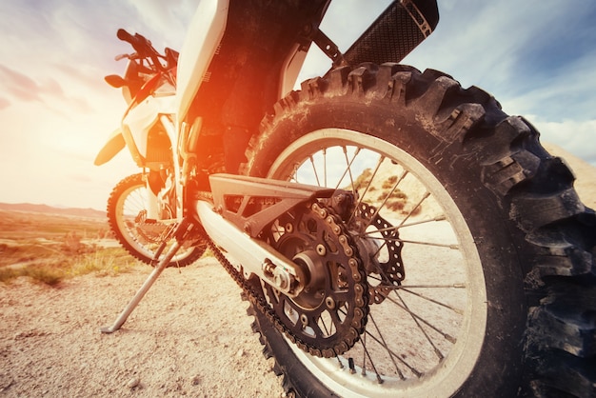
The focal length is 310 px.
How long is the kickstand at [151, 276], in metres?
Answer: roughly 0.350 metres
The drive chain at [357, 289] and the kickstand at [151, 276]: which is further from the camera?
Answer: the kickstand
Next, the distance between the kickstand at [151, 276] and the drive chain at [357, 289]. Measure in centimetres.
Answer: roughly 59.9 centimetres
